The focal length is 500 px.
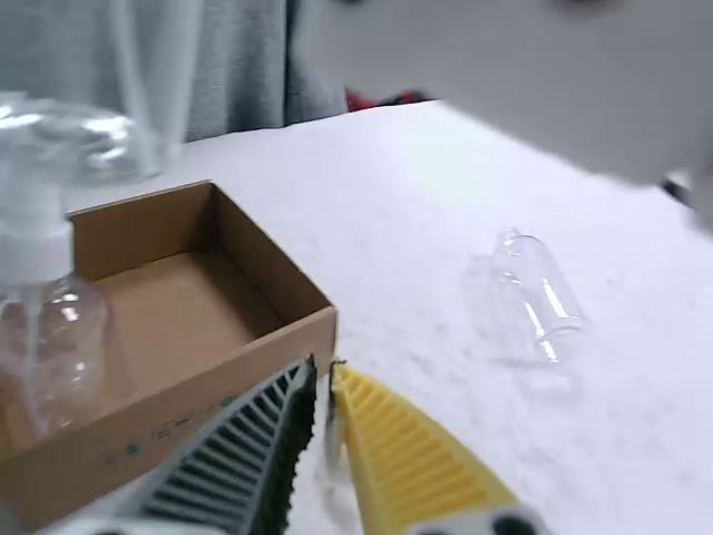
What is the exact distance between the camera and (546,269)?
398 mm

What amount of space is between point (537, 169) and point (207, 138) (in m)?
0.36

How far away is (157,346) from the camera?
0.31m

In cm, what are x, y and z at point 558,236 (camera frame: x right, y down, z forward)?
(17.6, -2.9, 43.9)

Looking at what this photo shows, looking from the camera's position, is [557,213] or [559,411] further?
[557,213]

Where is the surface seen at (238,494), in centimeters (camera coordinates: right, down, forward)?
(-2.0, 3.8, 8.5)

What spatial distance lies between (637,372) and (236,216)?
28.6 cm

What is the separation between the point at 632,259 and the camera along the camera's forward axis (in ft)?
1.39

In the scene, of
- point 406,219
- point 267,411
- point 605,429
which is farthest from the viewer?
point 406,219

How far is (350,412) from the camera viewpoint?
110 millimetres

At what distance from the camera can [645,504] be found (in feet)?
0.84

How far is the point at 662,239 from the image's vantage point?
45.9 cm

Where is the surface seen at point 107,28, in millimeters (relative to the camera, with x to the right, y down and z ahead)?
(-210, -203, 424)

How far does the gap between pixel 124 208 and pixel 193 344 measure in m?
0.11

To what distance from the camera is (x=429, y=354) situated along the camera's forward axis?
323 mm

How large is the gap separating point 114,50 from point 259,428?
1.461 feet

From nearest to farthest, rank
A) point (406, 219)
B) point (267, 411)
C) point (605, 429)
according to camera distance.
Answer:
point (267, 411) → point (605, 429) → point (406, 219)

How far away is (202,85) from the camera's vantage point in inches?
19.68

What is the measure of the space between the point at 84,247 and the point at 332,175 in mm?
241

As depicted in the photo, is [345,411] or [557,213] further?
[557,213]

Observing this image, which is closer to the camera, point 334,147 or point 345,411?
point 345,411

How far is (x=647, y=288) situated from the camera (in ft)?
1.29

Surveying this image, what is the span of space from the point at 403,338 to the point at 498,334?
0.07 metres
